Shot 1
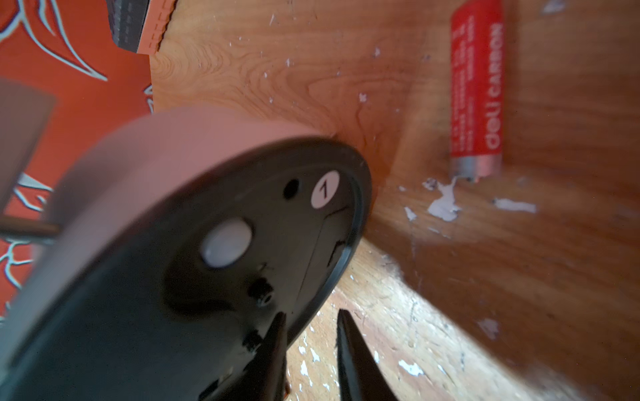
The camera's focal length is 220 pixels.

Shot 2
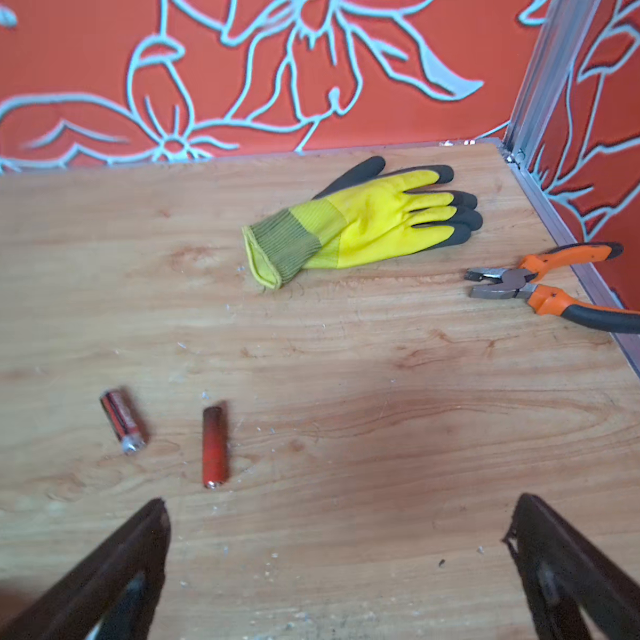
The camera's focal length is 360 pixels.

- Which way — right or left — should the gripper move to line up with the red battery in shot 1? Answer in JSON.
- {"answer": "right"}
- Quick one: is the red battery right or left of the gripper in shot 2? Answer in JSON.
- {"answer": "left"}
